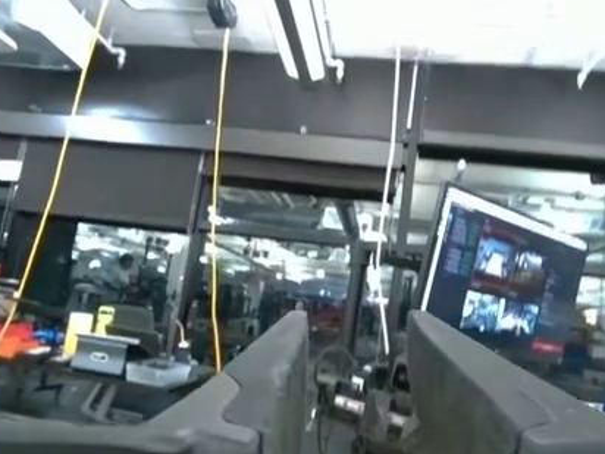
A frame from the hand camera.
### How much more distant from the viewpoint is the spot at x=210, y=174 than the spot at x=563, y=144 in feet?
1.7 ft

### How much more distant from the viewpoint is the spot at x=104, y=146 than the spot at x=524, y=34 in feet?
2.5 ft

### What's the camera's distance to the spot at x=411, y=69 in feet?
11.1 ft

